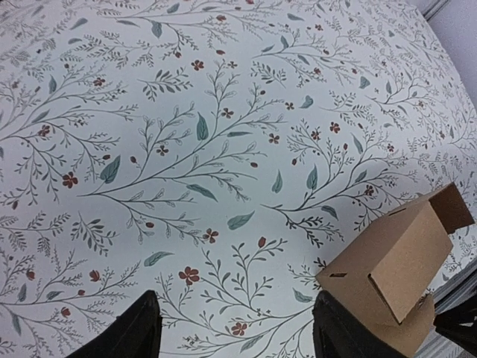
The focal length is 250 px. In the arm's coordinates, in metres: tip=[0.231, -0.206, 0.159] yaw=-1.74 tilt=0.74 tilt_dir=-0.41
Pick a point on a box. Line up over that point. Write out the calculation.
Box: pixel (380, 277)
Where the gripper would land: (203, 270)
Gap right in the picture ≈ 0.128 m
Gap up in the picture ≈ -0.007 m
Picture right, in the arm's axes = (cos(yaw), sin(yaw)) = (cos(-1.74), sin(-1.74)) = (-0.168, -0.986)
Picture up, in the arm's axes = (-sin(yaw), cos(yaw)) = (0.986, -0.168)
Move = gap right * picture right + gap up * picture up = 0.128 * (-0.168, -0.986) + (-0.007) * (0.986, -0.168) = (-0.028, -0.125) m
Target = tip + move = (0.231, -0.206) + (-0.028, -0.125) = (0.203, -0.331) m
Distance to move = sqrt((-0.028)^2 + (-0.125)^2) = 0.128 m
Lined up to begin with (within 0.02 m)? 0.128 >= 0.02, so no
